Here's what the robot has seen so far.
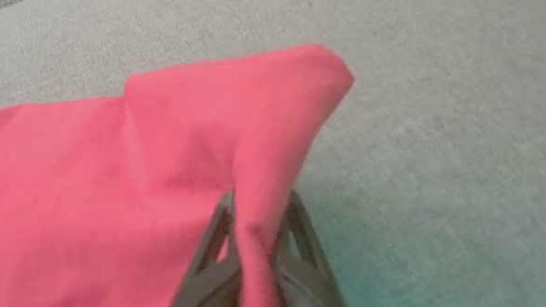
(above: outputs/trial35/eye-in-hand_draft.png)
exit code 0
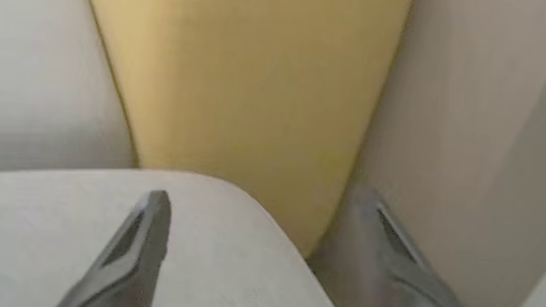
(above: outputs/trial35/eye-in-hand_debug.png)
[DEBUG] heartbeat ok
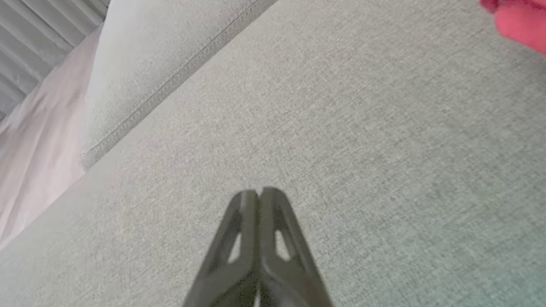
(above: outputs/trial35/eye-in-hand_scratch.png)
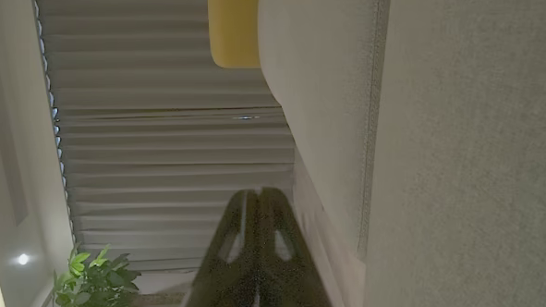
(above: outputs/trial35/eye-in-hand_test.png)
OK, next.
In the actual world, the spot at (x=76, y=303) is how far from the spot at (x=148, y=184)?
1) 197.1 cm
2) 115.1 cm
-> 2)
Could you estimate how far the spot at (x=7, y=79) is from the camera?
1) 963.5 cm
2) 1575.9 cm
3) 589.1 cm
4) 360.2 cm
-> 4)
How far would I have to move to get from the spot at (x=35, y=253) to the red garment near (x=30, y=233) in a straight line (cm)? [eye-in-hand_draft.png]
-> 0.9 cm
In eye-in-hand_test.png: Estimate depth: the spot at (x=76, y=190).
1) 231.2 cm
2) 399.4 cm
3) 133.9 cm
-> 2)
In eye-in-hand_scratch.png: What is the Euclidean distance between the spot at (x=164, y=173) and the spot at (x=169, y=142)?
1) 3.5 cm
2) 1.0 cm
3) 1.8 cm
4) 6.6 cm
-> 1)
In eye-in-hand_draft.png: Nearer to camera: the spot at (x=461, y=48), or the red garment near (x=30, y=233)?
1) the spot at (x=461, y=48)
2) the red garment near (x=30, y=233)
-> 2)
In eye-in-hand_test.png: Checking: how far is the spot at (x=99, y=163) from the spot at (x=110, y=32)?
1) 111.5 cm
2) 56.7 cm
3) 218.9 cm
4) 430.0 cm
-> 1)
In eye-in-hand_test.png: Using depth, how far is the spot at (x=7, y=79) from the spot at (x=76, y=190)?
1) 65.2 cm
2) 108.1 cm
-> 2)
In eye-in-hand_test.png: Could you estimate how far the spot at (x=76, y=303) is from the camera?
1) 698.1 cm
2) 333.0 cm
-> 2)
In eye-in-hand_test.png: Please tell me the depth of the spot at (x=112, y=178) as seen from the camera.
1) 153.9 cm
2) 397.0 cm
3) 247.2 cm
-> 2)
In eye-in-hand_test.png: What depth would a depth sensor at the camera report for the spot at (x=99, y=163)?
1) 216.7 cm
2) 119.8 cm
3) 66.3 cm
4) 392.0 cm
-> 4)
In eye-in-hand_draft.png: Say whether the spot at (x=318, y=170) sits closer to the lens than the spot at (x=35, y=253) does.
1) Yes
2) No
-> 2)
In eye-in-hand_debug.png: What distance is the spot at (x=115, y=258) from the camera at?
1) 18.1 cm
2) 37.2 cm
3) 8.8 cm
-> 3)
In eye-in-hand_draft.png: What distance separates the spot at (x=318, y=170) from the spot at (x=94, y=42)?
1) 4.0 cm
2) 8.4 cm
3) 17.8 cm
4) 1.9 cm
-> 3)
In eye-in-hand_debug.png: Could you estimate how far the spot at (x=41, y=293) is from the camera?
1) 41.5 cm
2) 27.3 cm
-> 2)
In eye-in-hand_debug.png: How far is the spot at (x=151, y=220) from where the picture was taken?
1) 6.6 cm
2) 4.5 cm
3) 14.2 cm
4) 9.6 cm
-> 4)
